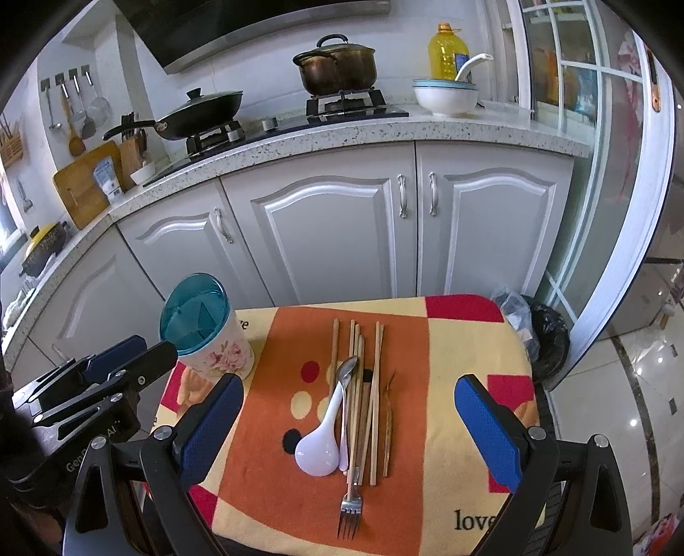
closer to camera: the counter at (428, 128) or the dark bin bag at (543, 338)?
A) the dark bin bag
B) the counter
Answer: B
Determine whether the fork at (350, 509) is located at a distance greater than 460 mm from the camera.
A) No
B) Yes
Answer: A
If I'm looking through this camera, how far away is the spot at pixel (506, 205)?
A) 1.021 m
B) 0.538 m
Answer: B
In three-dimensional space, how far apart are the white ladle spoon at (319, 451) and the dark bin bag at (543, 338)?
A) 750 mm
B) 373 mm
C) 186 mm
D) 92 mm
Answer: A
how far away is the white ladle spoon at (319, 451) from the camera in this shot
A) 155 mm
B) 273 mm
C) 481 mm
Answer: B
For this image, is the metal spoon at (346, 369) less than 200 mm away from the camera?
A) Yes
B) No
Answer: B
